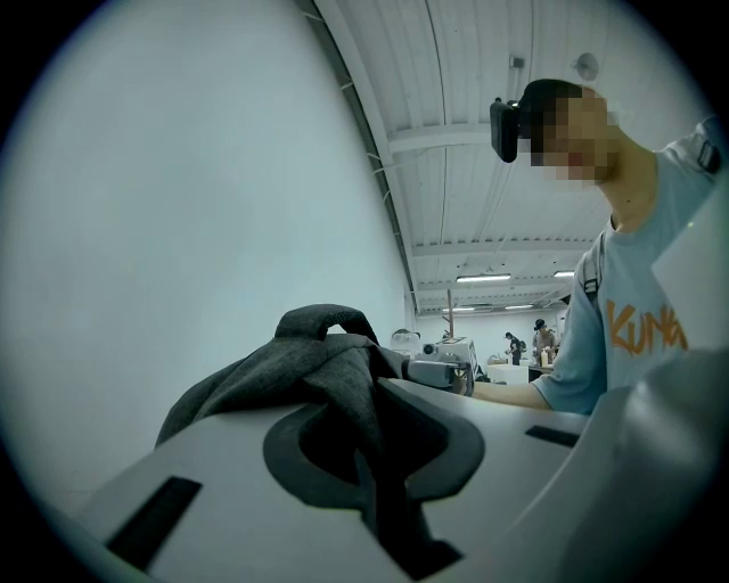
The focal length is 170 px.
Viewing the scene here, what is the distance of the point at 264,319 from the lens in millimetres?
377

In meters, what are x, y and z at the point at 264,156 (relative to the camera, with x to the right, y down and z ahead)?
(-0.281, -0.379, 0.359)

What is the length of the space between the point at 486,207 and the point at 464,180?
26.02 inches

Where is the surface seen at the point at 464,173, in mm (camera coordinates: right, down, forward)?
(1142, -1407, 1617)

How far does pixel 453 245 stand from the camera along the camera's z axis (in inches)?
115.71

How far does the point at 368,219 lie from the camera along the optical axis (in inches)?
52.17

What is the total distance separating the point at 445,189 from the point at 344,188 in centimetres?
166.7

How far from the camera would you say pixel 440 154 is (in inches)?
57.06

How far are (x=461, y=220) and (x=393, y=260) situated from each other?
1.288m

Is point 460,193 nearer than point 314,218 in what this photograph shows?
No

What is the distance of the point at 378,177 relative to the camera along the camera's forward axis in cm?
171.0

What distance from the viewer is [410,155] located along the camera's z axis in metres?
1.514

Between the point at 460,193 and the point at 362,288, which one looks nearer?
the point at 362,288

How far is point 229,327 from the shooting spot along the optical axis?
284 mm

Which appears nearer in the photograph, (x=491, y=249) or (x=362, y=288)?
(x=362, y=288)

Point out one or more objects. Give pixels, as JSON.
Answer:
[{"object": "top handle", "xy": [326, 320]}, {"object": "grey cloth", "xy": [330, 376]}]

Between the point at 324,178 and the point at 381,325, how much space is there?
46.49 inches

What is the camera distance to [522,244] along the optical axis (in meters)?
2.544
